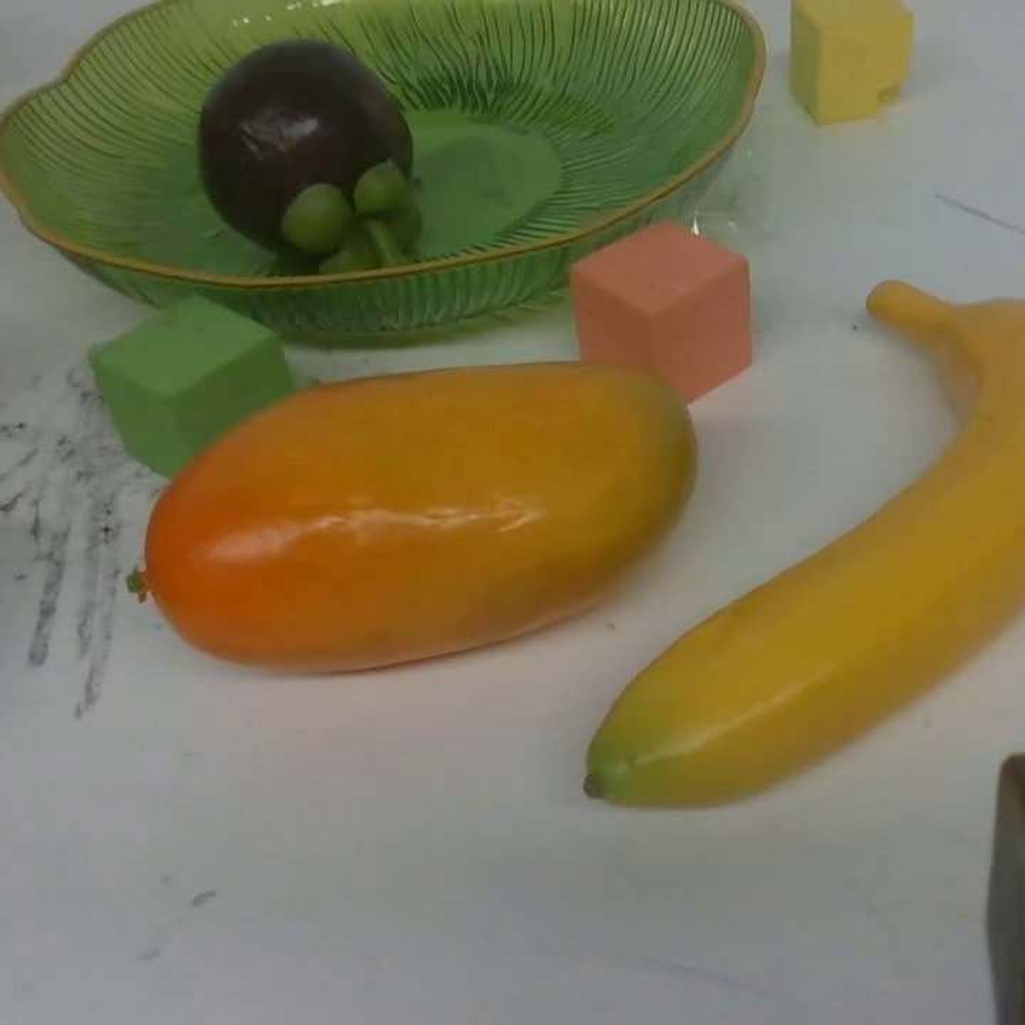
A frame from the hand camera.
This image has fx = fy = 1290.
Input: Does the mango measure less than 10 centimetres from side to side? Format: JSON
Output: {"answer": true}
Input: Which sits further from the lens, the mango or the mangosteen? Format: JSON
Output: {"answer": "mangosteen"}
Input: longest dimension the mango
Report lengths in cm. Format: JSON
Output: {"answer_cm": 11.6}
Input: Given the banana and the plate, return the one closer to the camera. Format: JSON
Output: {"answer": "banana"}
